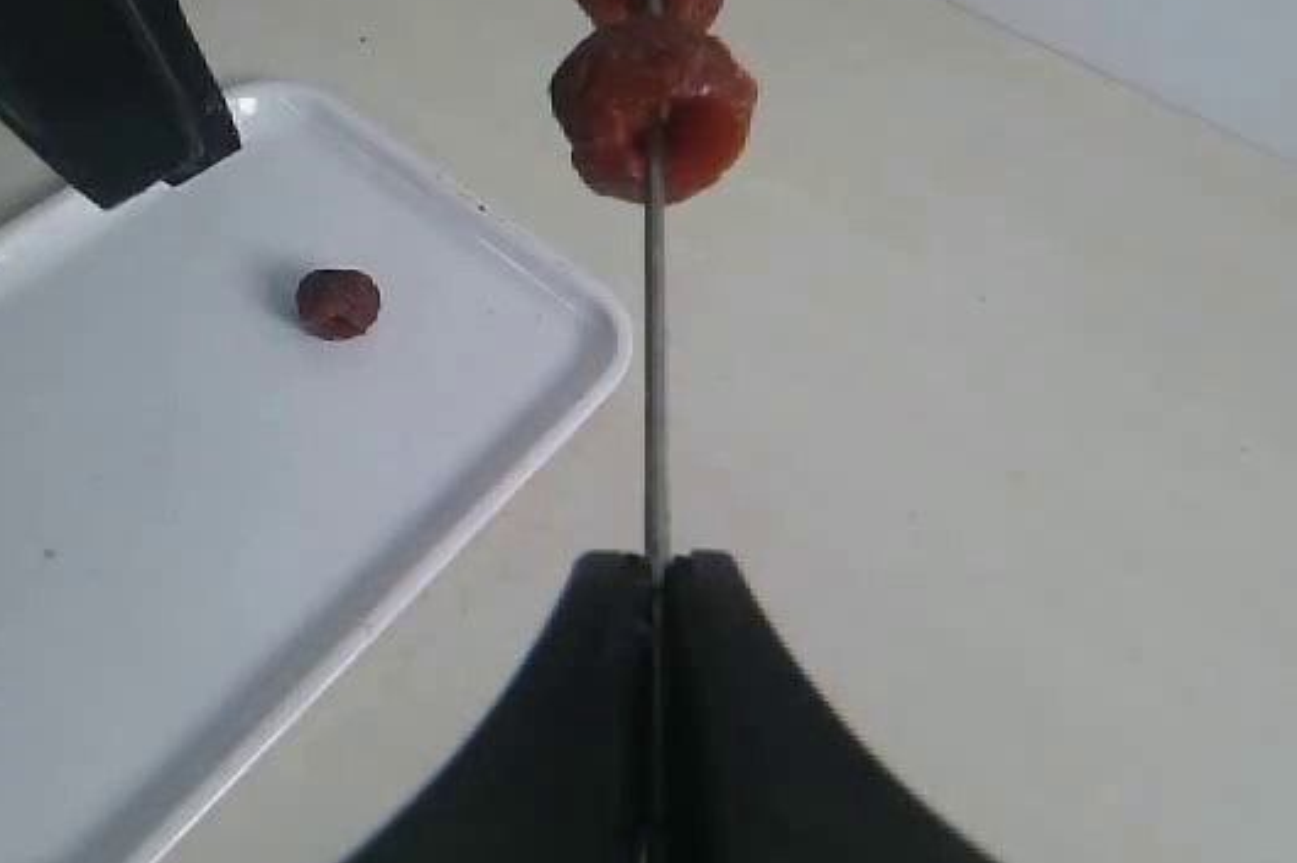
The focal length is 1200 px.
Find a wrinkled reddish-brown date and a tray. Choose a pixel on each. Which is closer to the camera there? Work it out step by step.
Wrinkled reddish-brown date: pixel (643, 72), depth ≈ 12.9 cm
Tray: pixel (153, 506), depth ≈ 37.0 cm
Compare the depths: 12.9 < 37.0
Closer to the camera: wrinkled reddish-brown date
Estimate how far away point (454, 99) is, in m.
0.49
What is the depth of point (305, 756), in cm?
33.4
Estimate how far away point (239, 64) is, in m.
0.49
